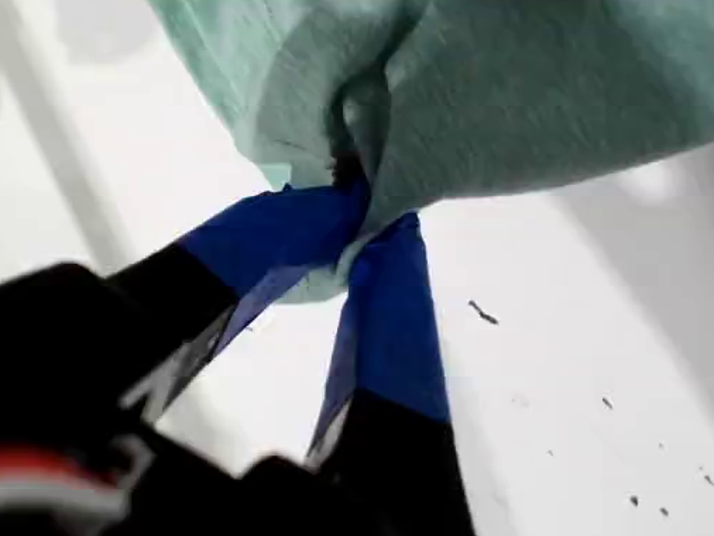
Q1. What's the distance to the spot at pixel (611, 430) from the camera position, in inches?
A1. 8.3in from the camera.

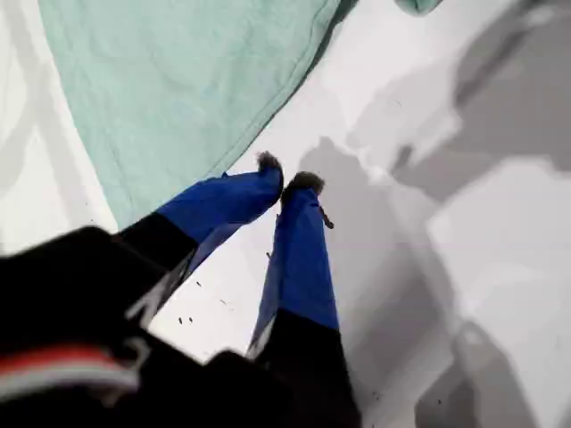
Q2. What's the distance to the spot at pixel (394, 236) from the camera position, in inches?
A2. 7.2in from the camera.

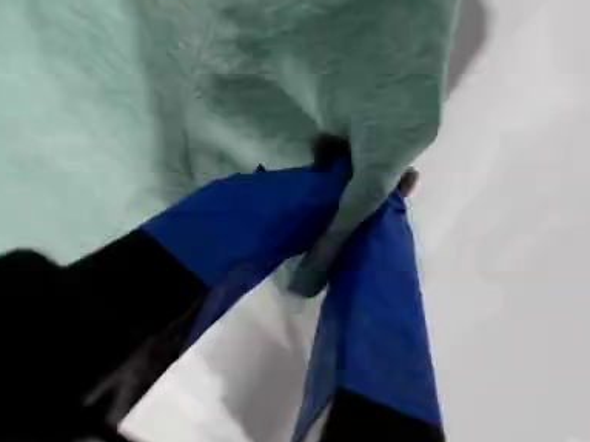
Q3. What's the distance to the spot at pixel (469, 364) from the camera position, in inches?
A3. 10.9in from the camera.

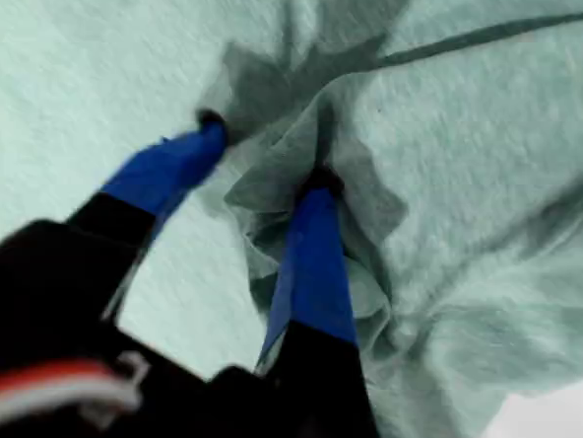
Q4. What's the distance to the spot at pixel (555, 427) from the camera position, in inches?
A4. 6.8in from the camera.

